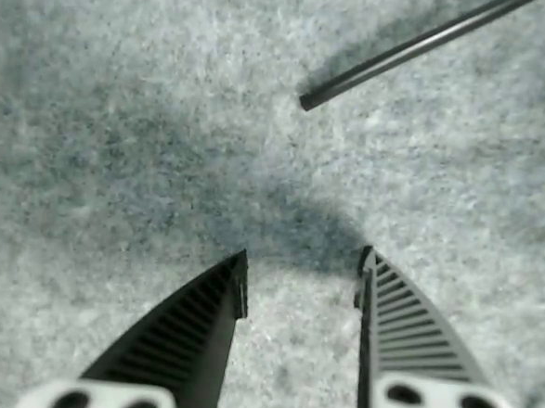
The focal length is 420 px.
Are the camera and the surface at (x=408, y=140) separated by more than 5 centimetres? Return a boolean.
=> True
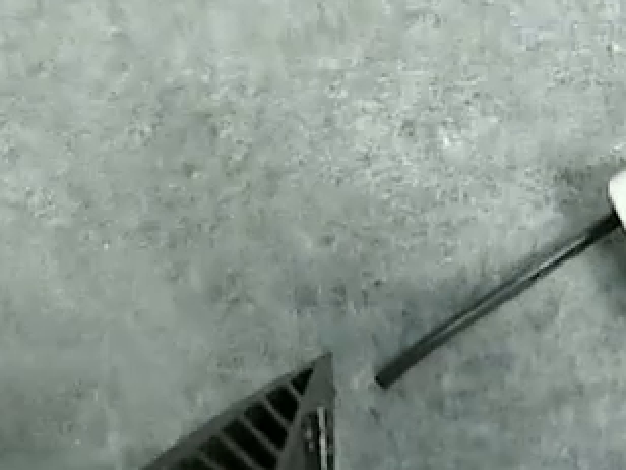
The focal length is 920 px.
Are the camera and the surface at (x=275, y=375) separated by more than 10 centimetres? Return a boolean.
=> True
